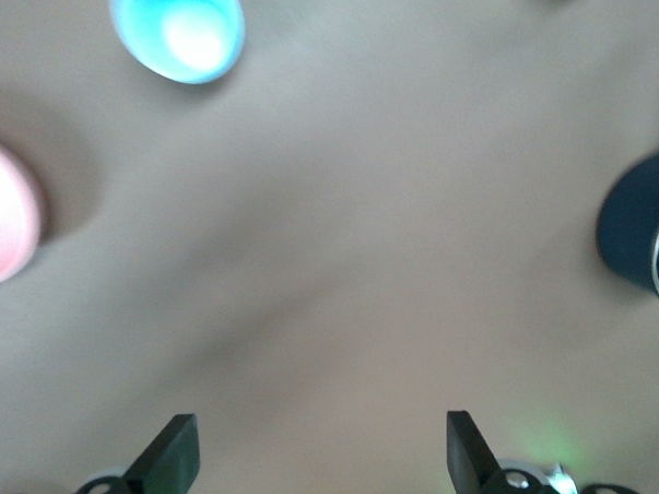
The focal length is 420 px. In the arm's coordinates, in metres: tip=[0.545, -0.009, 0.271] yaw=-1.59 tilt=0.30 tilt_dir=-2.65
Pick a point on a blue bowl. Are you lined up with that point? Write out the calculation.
Blue bowl: at (188, 39)
Spot straight below the gripper: (296, 221)
Error right in the image ≈ -0.080 m
Error up in the image ≈ 0.162 m
Image right, in the arm's axes = (cos(yaw), sin(yaw)) = (cos(-1.59), sin(-1.59)) = (-0.019, -1.000)
Image up, in the arm's axes = (-sin(yaw), cos(yaw)) = (1.000, -0.019)
Move = error right × image right + error up × image up = -0.080 × (-0.019, -1.000) + 0.162 × (1.000, -0.019) = (0.164, 0.077) m
Target = tip + move = (0.545, -0.009) + (0.164, 0.077) = (0.709, 0.068) m
Distance to move = √(0.164² + 0.077²) = 0.181 m
Lined up (within 0.02 m)? 0.181 ≥ 0.02, so no
